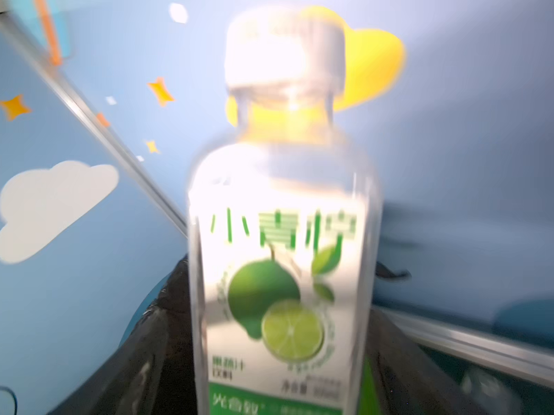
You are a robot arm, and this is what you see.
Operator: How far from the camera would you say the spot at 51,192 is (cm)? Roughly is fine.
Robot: 56 cm.
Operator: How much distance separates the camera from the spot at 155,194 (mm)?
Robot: 732 mm.
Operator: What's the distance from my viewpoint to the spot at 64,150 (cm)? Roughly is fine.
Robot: 57 cm.
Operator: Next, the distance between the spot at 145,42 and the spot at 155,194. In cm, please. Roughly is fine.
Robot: 48 cm.
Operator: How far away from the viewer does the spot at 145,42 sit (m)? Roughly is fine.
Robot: 0.33 m.
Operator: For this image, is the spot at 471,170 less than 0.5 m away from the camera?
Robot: Yes.
